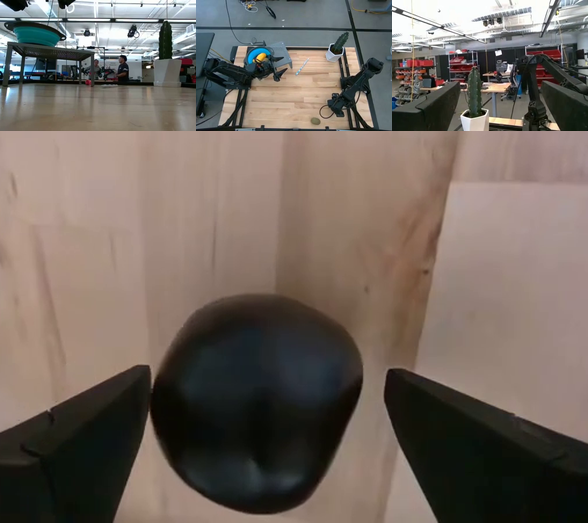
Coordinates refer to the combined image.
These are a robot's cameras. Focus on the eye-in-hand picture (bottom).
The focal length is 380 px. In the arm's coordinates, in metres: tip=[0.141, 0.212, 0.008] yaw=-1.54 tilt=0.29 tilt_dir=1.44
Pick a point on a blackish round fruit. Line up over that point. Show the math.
Blackish round fruit: at (256, 400)
Spot straight below the gripper: (275, 379)
Gap right in the picture ≈ -0.001 m
Gap up in the picture ≈ 0.005 m (measured parallel to the ground, though from here the point appears below the landing spot)
Picture right, in the arm's axes = (cos(yaw), sin(yaw)) = (cos(-1.54), sin(-1.54)) = (0.031, -1.000)
Picture up, in the arm's axes = (-sin(yaw), cos(yaw)) = (1.000, 0.031)
Move = gap right · picture right + gap up · picture up = -0.001 · (0.031, -1.000) + 0.005 · (1.000, 0.031) = (0.005, 0.001) m
Target = tip + move = (0.141, 0.212) + (0.005, 0.001) = (0.146, 0.213) m
Length of the move = √(0.005² + 0.001²) = 0.005 m
Lined up already (within 0.02 m)? 0.005 < 0.02, so yes
